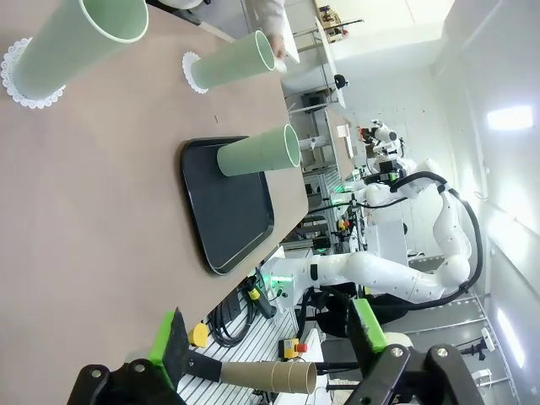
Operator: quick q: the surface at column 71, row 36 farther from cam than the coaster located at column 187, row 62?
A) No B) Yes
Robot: A
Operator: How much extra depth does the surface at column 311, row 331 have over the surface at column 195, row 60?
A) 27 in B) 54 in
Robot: A
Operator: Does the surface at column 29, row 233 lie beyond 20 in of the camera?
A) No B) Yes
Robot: A
